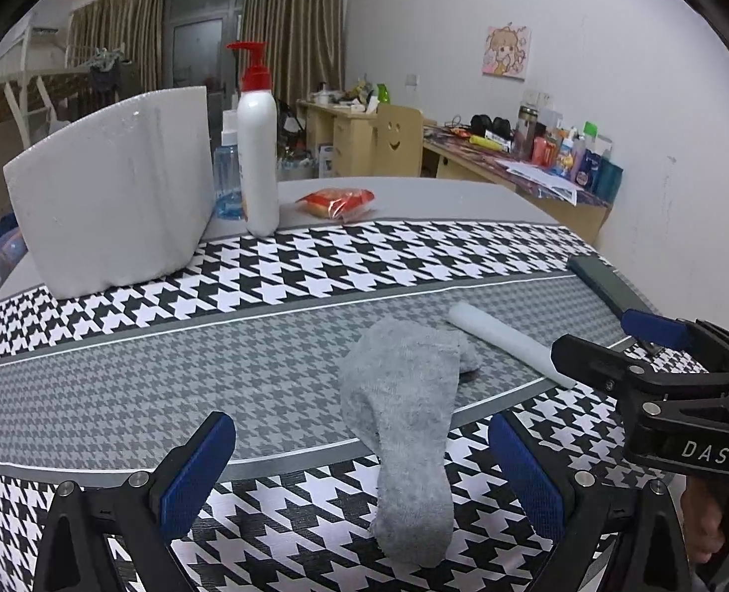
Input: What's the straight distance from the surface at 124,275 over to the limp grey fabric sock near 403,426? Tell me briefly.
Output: About 26.3 cm.
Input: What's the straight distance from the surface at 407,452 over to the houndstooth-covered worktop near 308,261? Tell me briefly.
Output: About 19.1 cm.
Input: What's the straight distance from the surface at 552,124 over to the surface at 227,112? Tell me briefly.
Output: About 120.6 cm.
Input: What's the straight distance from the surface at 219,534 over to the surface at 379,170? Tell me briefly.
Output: About 132.5 cm.
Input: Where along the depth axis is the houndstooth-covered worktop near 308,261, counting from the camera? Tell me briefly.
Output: 26.5 cm, roughly.
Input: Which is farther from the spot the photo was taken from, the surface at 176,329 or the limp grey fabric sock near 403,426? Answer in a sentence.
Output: That would be the surface at 176,329.
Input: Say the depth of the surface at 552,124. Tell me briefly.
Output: About 91.0 cm.
